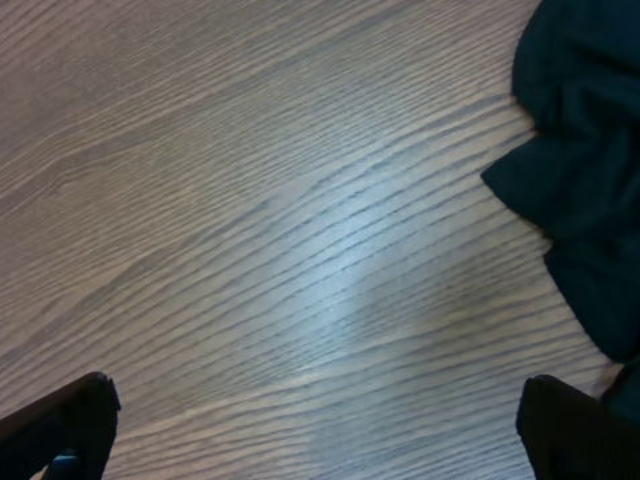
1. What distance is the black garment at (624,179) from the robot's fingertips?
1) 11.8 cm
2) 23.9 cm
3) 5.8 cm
2) 23.9 cm
